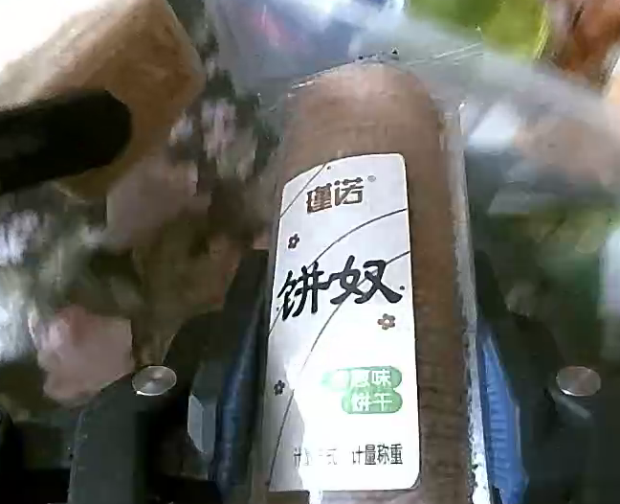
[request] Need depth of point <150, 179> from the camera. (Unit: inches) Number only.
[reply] 9.2
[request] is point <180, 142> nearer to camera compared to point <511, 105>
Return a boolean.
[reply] False
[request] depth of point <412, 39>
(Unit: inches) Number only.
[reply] 5.9
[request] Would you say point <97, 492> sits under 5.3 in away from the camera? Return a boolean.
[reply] True
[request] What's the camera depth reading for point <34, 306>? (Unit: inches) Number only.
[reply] 7.7
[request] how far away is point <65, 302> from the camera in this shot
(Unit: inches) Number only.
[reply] 7.7
